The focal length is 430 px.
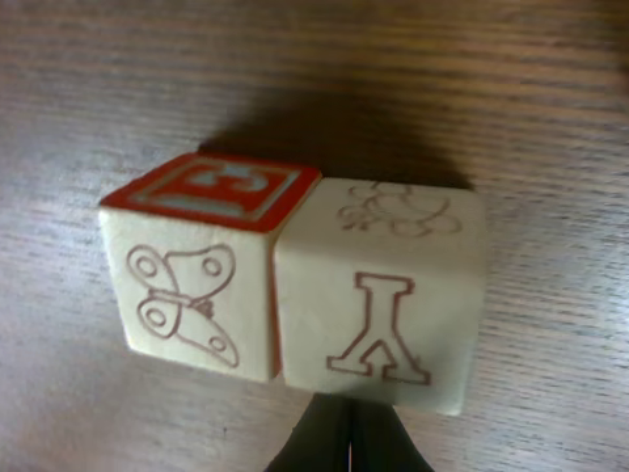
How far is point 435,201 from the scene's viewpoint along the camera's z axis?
0.074 m

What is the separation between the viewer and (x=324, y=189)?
7.9 cm

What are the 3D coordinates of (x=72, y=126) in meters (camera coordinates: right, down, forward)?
(-0.055, -0.025, 0.102)

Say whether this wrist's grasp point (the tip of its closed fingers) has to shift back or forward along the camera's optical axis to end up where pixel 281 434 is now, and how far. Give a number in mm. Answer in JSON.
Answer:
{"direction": "forward", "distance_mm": 38}

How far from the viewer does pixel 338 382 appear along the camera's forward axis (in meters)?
0.069

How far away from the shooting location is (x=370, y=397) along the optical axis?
0.069m

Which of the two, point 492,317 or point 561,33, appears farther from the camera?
point 492,317

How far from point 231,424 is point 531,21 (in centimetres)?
13.3

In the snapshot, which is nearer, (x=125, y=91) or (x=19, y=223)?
(x=125, y=91)

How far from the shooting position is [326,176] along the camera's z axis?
0.089 metres

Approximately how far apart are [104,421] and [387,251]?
0.143 m

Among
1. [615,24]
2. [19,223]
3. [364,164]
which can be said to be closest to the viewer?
[615,24]

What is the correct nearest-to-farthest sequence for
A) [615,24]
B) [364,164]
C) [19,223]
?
[615,24]
[364,164]
[19,223]

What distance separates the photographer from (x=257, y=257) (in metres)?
0.063

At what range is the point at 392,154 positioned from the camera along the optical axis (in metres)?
0.083

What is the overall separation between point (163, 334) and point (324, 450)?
34 millimetres

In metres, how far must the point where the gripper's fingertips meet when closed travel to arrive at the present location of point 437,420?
0.034

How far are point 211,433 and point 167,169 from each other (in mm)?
98

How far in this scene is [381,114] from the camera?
3.14 inches

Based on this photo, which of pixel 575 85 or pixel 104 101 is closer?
pixel 575 85

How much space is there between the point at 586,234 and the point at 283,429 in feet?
0.330

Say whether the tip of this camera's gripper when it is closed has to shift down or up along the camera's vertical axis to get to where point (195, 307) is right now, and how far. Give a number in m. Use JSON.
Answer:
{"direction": "up", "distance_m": 0.023}

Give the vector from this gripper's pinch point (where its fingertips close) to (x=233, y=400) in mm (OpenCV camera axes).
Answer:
(-32, 15, 36)

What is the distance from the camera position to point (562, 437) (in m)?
0.103

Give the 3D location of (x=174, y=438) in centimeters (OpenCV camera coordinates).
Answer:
(-4.7, 6.9, 14.9)

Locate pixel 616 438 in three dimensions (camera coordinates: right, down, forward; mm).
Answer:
(74, 50, 98)

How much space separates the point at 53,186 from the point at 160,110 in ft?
0.132
